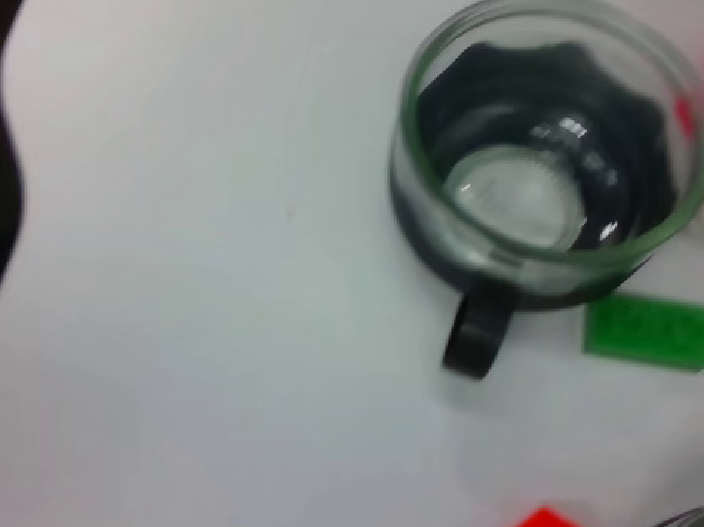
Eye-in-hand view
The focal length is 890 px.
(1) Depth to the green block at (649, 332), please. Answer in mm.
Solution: about 252 millimetres
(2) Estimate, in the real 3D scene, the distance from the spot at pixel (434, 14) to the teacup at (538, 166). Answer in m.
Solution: about 0.063 metres
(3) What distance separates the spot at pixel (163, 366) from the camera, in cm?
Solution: about 24.3 centimetres
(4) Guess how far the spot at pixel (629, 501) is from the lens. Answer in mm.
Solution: about 237 millimetres
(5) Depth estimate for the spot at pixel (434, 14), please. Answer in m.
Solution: about 0.292 metres
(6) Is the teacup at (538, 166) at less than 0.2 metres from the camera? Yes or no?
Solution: no
